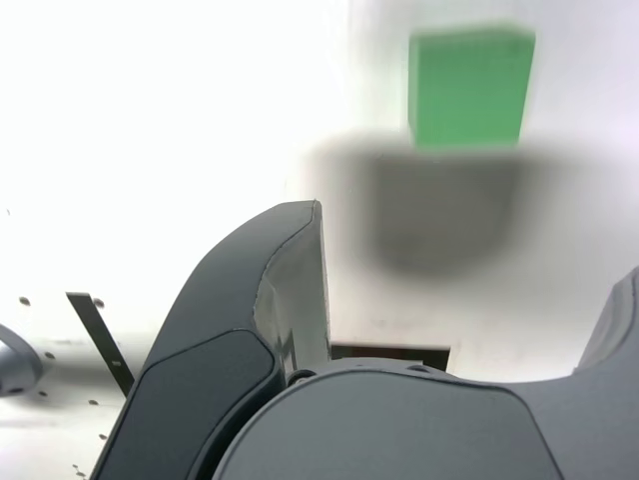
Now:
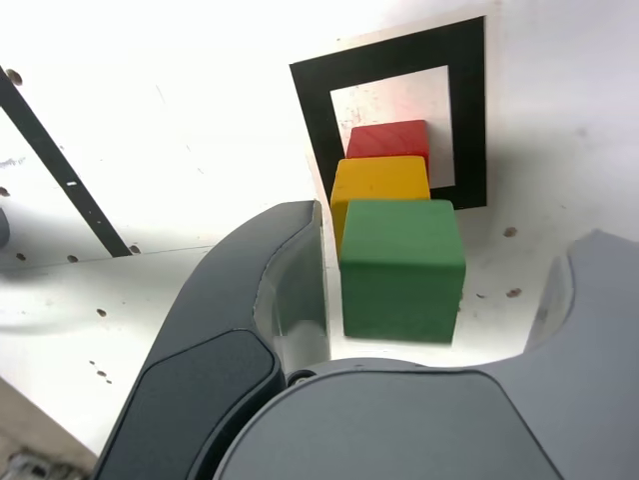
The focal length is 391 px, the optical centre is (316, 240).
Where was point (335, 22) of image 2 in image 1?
[355, 330]
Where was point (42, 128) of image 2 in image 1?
[107, 331]
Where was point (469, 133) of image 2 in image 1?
hidden
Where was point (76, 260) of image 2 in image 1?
[96, 403]
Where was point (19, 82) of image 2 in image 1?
[101, 306]
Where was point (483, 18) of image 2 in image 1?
[449, 348]
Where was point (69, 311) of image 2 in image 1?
[71, 432]
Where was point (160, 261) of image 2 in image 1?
hidden
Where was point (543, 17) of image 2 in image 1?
[484, 354]
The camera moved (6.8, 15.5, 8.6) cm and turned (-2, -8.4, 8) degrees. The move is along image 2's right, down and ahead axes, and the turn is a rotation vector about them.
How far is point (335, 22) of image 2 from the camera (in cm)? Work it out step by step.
In image 1: (355, 330)
Lens distortion: small
Corrected for the turn = (355, 330) rotated by (2, 8.4, -8) degrees = (425, 308)
Disparity in y = 308 - 22 = 286 px
Pixels from centre = 308 - 240 = 68 px
Depth = (focal length * move down - pixels from centre * move ahead) / disparity = (391 * 15.5 - 68 * 8.6) / 286 = (6060.5 - 584.8) / 286 = 5475.7 / 286 = 19.1 cm
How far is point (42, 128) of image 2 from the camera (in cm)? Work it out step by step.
In image 1: (107, 331)
Lens distortion: small
Corrected for the turn = (107, 331) rotated by (2, 8.4, -8) degrees = (189, 334)
Disparity in y = 334 - 128 = 206 px
Pixels from centre = 334 - 240 = 94 px
Depth = (focal length * move down - pixels from centre * move ahead) / disparity = (391 * 15.5 - 94 * 8.6) / 206 = (6060.5 - 808.4) / 206 = 5252.1 / 206 = 25.5 cm
